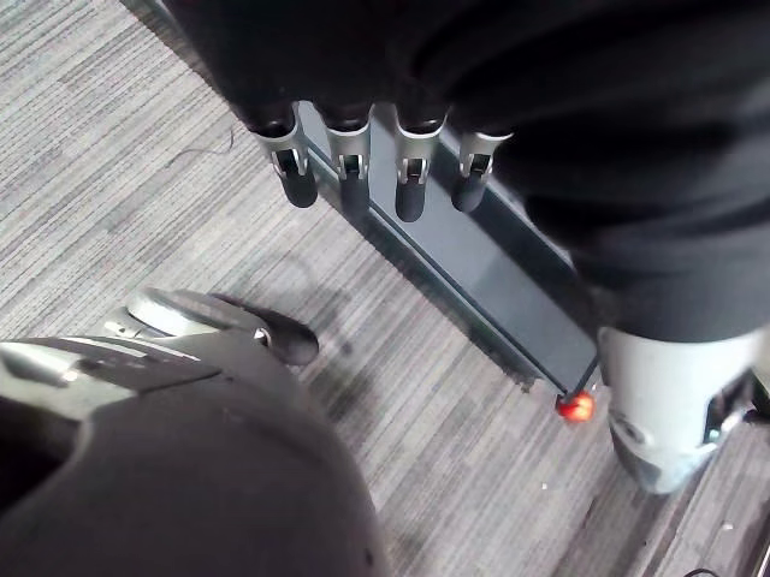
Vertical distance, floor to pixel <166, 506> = 464 millimeters
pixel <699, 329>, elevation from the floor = 524 millimeters
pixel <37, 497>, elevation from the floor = 474 millimeters
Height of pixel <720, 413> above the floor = 510 millimeters
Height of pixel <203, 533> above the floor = 466 millimeters
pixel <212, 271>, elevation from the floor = 0 millimeters
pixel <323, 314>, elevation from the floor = 0 millimeters
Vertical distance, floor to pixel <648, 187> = 539 millimeters
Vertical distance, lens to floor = 583 millimeters
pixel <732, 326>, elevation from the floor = 528 millimeters
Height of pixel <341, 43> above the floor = 520 millimeters
